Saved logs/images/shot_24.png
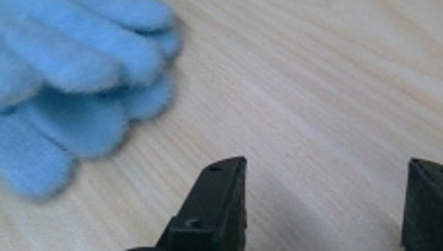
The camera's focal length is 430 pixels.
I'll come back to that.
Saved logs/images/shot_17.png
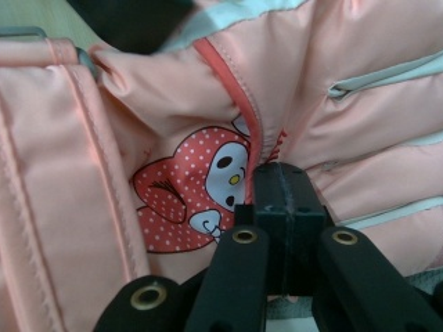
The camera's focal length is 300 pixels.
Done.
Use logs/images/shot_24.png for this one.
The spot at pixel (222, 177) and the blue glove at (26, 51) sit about 0.076 meters from each other.
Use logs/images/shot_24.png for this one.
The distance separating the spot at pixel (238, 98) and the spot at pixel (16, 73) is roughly 0.063 meters.
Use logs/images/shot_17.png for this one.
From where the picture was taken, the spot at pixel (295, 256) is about 0.071 meters away.
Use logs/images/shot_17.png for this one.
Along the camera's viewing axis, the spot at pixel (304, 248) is 0.070 meters out.
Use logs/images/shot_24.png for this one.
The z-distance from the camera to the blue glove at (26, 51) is 0.129 meters.
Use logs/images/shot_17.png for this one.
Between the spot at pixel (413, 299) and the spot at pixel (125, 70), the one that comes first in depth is the spot at pixel (413, 299).
